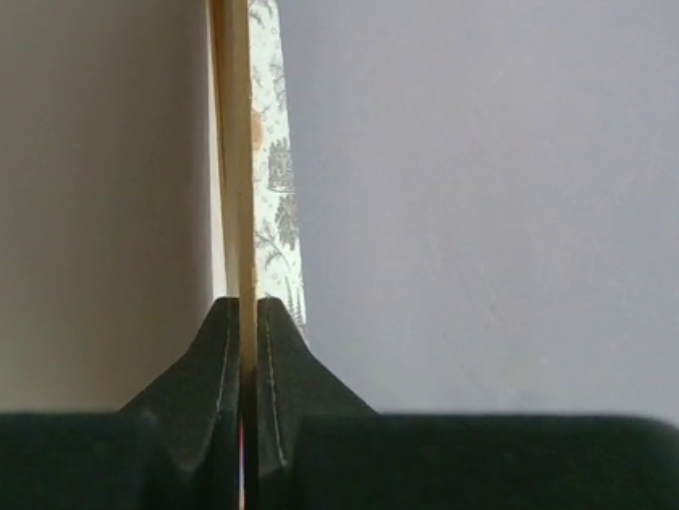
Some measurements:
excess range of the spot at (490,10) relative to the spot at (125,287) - 29 cm
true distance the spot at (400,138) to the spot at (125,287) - 38 cm
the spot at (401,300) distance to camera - 65 cm
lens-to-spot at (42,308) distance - 24 cm
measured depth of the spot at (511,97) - 59 cm
